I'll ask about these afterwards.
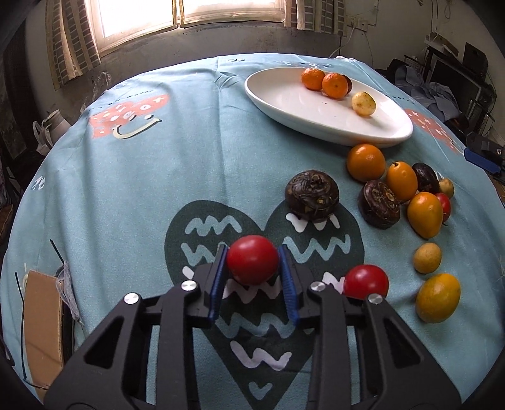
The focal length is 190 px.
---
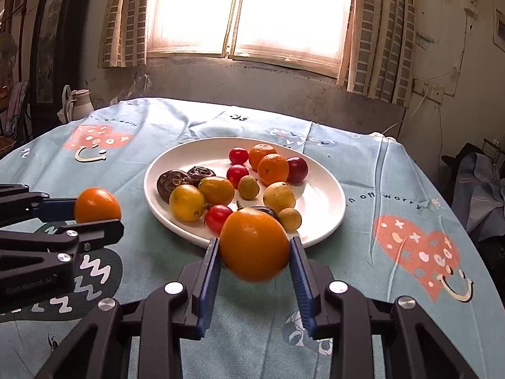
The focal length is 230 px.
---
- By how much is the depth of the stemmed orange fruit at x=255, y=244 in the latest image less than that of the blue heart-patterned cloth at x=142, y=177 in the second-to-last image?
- 5.8 centimeters
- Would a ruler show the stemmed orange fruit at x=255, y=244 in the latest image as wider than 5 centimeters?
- No
